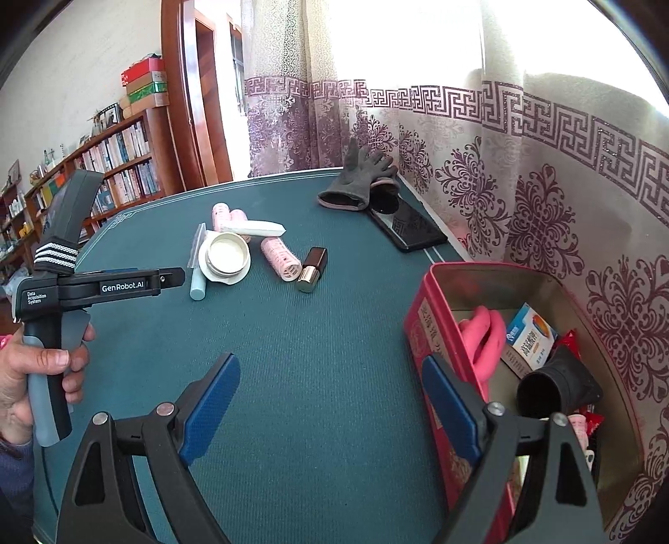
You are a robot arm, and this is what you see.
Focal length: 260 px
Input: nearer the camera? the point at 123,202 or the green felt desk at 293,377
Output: the green felt desk at 293,377
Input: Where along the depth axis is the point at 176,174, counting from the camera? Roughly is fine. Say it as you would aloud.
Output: fifty inches
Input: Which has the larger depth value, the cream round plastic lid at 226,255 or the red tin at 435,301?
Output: the cream round plastic lid
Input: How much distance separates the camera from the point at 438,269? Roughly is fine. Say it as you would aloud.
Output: seven inches
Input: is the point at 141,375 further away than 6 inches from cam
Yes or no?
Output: yes
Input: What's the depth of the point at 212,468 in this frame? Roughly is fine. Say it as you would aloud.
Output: six inches
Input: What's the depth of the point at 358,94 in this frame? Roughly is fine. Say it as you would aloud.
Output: nineteen inches
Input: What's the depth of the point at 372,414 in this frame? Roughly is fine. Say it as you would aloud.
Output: seven inches
